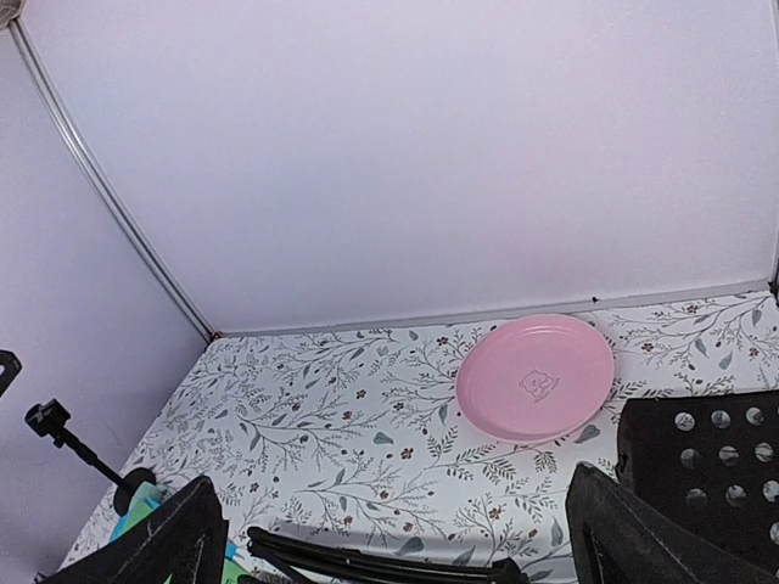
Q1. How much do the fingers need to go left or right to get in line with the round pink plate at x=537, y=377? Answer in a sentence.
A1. To line the gripper up with the round pink plate, it needs to move 18.2cm right.

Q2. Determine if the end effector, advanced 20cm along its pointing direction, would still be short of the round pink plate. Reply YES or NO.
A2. YES

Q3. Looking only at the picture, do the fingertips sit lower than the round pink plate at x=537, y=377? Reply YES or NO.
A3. YES.

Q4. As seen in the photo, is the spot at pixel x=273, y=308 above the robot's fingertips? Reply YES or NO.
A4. YES.

